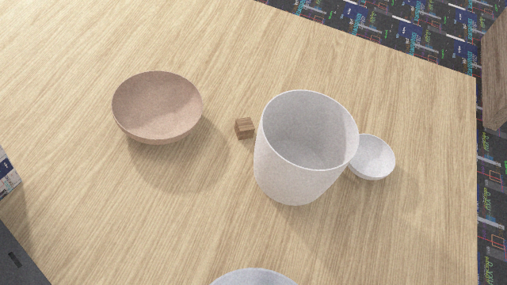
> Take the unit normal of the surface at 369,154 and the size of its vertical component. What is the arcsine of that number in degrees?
89 degrees
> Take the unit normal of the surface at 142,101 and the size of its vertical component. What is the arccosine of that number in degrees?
26 degrees
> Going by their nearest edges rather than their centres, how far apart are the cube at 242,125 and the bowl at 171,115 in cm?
6 cm
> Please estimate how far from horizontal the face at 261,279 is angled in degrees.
44 degrees
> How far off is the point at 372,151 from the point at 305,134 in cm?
13 cm
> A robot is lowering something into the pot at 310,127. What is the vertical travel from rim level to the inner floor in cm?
12 cm
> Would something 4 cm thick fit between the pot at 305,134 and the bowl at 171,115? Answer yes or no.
Yes
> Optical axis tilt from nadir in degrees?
36 degrees
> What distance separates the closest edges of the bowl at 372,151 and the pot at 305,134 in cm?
2 cm
